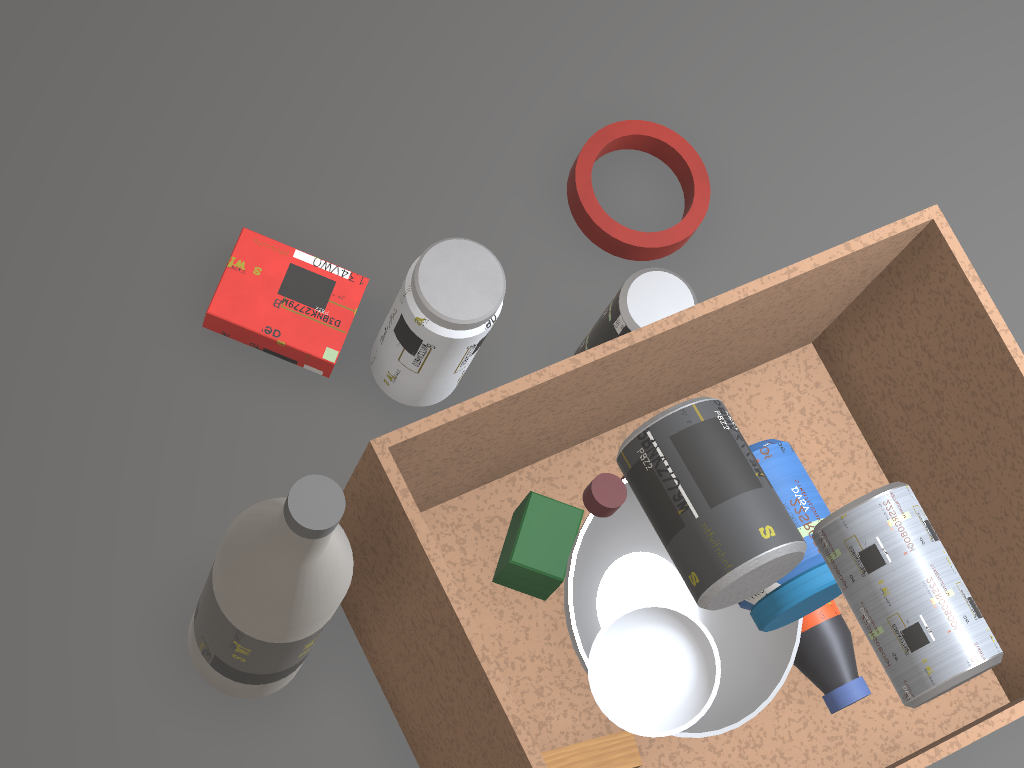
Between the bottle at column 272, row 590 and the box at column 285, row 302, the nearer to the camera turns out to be the bottle.
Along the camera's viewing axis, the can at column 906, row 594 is 1.31 meters out.
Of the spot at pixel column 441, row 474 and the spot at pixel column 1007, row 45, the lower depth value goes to the spot at pixel column 441, row 474.
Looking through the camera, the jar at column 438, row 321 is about 1.38 meters away.
